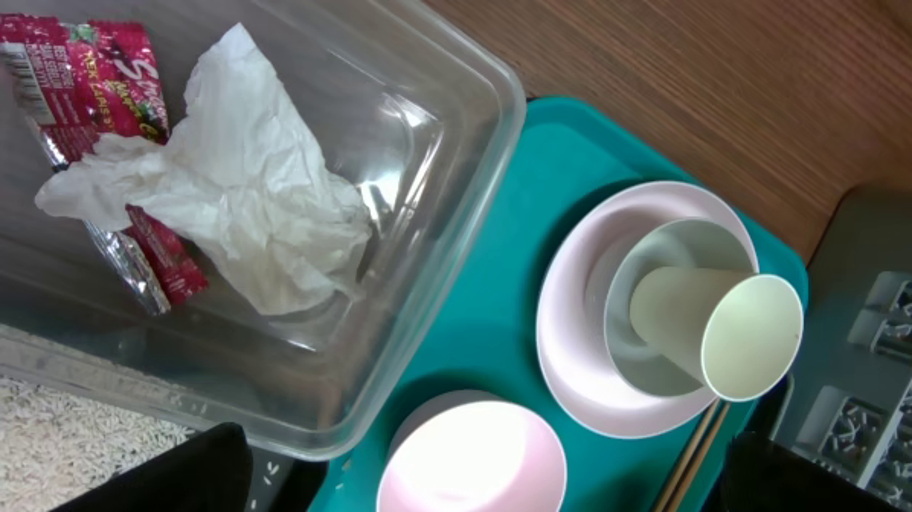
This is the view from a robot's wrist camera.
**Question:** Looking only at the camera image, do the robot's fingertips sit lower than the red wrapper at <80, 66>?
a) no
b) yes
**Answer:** b

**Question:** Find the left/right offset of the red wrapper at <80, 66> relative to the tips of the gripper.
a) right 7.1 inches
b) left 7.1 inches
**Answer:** b

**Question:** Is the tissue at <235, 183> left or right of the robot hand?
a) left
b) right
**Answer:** a

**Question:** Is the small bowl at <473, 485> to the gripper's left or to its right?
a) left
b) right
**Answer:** a

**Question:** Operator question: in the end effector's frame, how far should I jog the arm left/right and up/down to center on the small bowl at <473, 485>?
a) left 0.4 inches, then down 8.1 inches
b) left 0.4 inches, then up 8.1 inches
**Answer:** a

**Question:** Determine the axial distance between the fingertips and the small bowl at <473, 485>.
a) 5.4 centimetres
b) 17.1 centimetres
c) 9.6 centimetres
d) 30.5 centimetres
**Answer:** b

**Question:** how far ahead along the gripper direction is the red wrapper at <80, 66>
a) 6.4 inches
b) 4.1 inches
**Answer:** a

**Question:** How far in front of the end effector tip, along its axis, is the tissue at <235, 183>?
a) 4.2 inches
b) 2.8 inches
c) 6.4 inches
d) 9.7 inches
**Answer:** c

